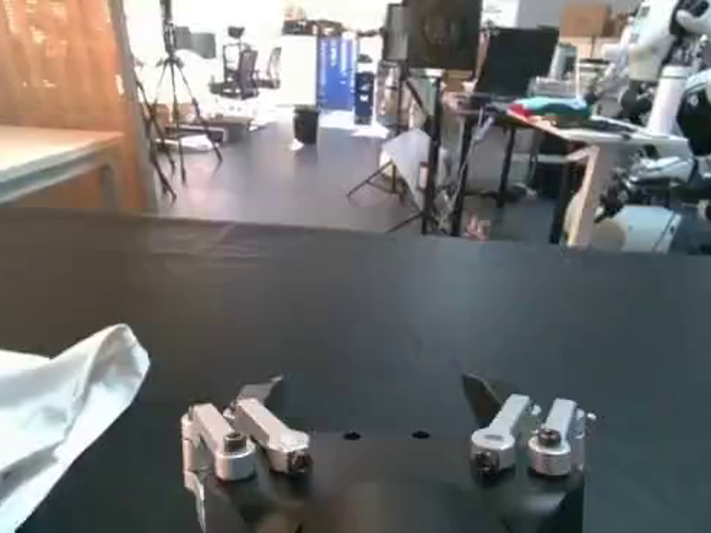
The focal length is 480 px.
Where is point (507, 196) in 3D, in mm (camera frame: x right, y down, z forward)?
(1156, -532, 3653)

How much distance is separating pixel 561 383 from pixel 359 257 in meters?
0.266

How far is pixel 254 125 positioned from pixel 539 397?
6.122 m

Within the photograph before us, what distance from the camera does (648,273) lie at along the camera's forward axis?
1.810 feet

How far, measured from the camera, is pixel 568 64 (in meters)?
4.948

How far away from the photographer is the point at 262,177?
156.17 inches

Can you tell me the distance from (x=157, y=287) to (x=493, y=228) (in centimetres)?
278.1

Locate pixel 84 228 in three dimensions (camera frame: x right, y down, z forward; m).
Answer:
(-0.344, -0.048, 0.606)

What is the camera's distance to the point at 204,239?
0.587 meters

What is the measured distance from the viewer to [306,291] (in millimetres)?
479

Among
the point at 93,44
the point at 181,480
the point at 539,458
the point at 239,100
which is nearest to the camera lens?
the point at 539,458

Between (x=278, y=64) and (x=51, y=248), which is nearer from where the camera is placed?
(x=51, y=248)

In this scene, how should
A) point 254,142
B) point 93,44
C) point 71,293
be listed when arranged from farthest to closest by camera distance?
point 254,142
point 93,44
point 71,293

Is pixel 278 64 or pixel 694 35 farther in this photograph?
pixel 278 64

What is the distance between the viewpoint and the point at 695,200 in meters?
1.258

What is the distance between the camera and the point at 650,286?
0.520m

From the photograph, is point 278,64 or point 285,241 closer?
point 285,241

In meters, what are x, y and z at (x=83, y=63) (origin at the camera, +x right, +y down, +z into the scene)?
(-0.773, -0.576, 1.358)

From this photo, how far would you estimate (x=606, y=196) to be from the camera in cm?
179.6

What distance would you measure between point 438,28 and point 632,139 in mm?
1042

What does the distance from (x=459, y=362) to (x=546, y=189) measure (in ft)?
12.359

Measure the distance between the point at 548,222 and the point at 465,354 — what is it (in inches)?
119.03

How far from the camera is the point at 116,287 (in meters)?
0.471
